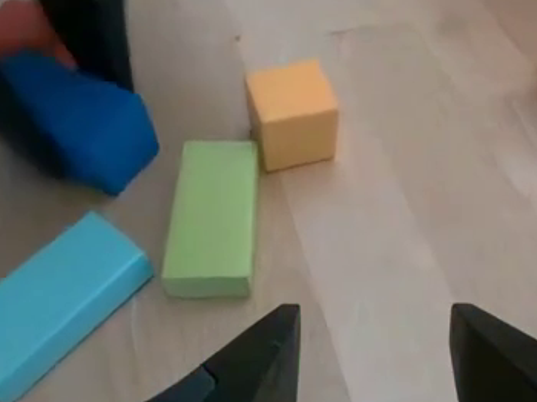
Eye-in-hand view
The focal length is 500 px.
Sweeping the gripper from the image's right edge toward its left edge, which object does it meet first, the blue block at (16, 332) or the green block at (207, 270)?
the green block

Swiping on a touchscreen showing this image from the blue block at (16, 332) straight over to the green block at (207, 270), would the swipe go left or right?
right

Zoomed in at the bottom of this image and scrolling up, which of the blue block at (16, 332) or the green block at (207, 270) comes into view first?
the blue block

